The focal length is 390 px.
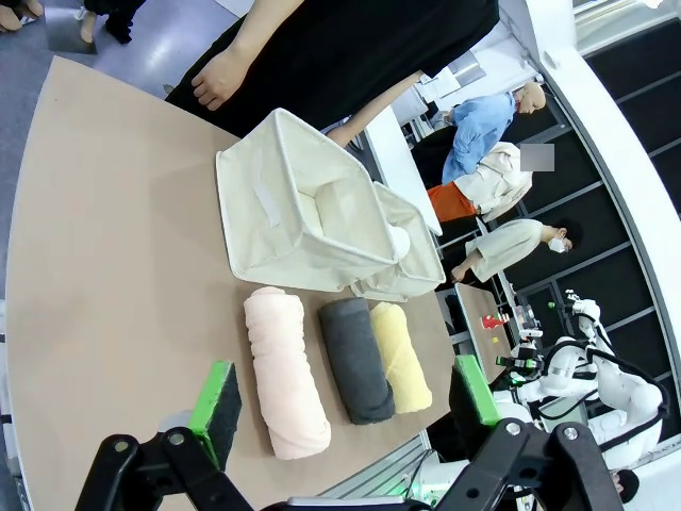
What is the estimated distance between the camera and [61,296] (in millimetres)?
296

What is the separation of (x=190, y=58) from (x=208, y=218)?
212.0 centimetres

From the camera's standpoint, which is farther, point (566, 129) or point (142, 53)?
point (566, 129)

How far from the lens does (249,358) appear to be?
1.564 ft

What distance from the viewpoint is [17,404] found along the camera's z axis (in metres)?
0.22

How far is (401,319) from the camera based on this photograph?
2.477 feet

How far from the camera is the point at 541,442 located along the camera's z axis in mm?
91

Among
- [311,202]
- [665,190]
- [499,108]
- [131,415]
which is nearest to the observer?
[131,415]

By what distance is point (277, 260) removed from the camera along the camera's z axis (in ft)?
1.69

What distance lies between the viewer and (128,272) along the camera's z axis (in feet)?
1.23

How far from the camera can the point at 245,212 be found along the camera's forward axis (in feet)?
1.74

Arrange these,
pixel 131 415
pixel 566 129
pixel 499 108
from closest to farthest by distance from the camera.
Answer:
pixel 131 415 → pixel 499 108 → pixel 566 129

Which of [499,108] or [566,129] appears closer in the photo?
[499,108]

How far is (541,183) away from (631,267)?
54.91 inches

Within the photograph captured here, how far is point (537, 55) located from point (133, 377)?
182.93 inches

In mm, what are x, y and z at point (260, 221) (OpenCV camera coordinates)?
(-107, -54, 517)

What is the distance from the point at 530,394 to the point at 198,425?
85.67 inches

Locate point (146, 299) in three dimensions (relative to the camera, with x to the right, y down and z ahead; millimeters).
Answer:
(-208, 41, 380)

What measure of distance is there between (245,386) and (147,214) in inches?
9.50

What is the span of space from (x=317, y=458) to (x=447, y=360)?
721mm

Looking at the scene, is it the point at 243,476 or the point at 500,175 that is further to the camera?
the point at 500,175

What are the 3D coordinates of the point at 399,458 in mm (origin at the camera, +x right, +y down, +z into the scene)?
(164, 531, 945)

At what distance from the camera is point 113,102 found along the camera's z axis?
427 millimetres
